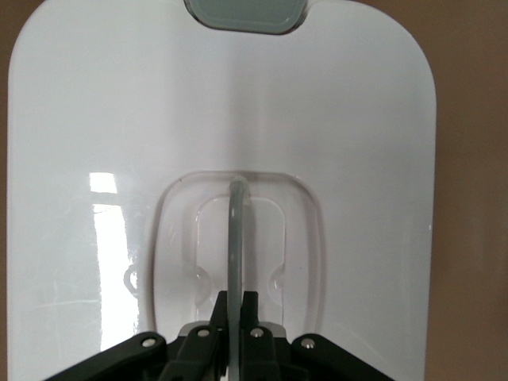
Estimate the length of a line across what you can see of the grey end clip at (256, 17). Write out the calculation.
True span ≈ 7.9 cm
Edges: (194, 17), (304, 17)
Span in the image = 304 - 194 = 110 px
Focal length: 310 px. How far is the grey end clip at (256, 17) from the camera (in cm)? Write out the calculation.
Depth = focal length · true span / span in the image = 310 · 7.9 / 110 = 22.3 cm
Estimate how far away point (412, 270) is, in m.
0.246
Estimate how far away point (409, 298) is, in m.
0.247
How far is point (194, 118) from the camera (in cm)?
21.9
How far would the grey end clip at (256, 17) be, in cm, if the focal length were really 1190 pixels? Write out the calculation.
Depth = focal length · true span / span in the image = 1190 · 7.9 / 110 = 85.5 cm
